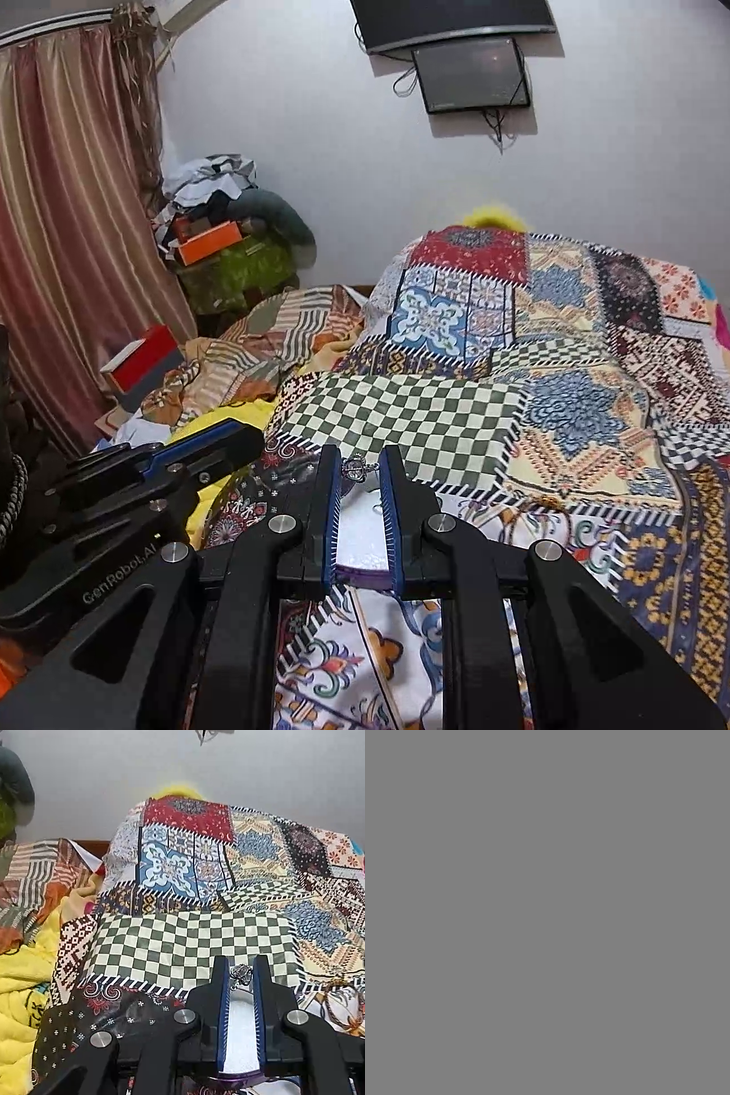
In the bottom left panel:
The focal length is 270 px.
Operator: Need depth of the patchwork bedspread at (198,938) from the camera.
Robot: 0.342 meters.
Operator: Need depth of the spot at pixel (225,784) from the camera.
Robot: 1.321 meters.
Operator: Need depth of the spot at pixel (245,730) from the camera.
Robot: 1.129 meters.
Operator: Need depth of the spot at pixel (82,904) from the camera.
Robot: 0.537 meters.
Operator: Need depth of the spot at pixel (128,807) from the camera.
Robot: 1.404 meters.
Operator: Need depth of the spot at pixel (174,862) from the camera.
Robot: 0.575 meters.
